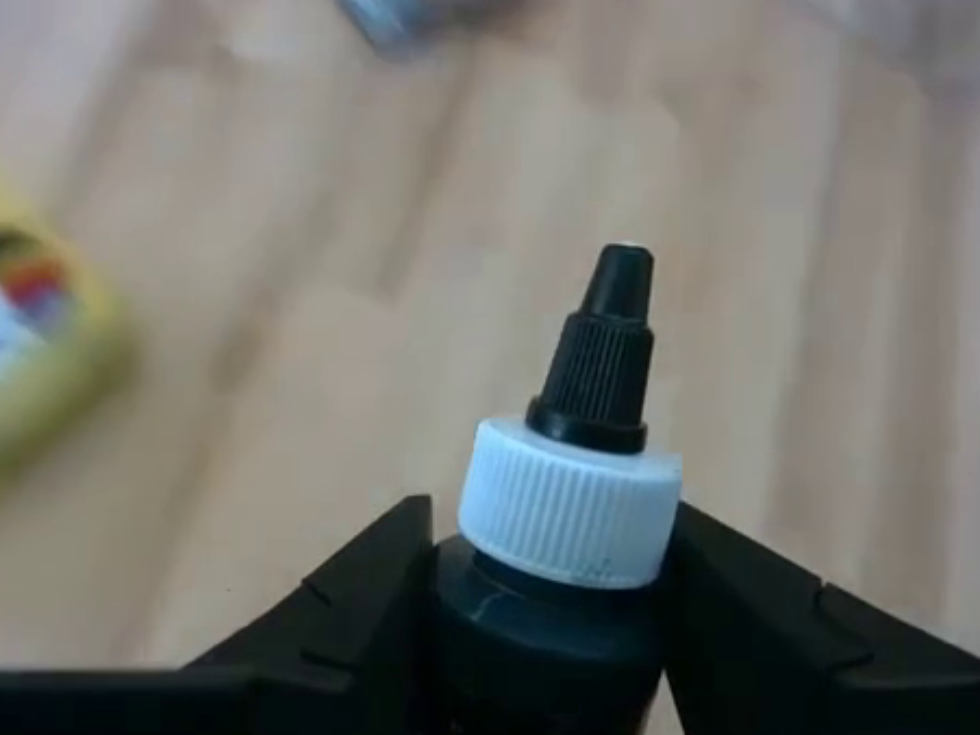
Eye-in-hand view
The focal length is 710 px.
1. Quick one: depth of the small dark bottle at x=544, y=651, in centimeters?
around 8 centimeters
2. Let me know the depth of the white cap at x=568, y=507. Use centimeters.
around 8 centimeters
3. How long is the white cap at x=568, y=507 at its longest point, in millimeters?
around 25 millimeters
